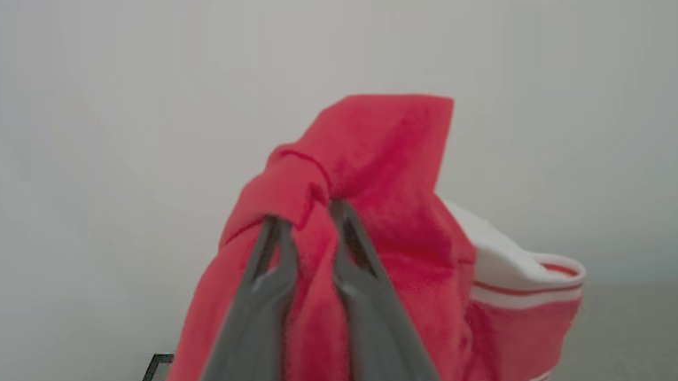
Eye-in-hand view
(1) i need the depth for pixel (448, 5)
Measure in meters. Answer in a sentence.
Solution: In this image, the depth of pixel (448, 5) is roughly 0.41 m.
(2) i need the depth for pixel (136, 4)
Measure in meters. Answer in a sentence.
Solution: In this image, the depth of pixel (136, 4) is roughly 0.45 m.
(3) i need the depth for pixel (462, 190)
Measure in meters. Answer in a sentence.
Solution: In this image, the depth of pixel (462, 190) is roughly 0.54 m.
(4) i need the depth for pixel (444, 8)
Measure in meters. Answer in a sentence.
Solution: In this image, the depth of pixel (444, 8) is roughly 0.41 m.
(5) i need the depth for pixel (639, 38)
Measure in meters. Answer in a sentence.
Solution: In this image, the depth of pixel (639, 38) is roughly 0.41 m.
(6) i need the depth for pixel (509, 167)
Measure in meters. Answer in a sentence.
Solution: In this image, the depth of pixel (509, 167) is roughly 0.51 m.
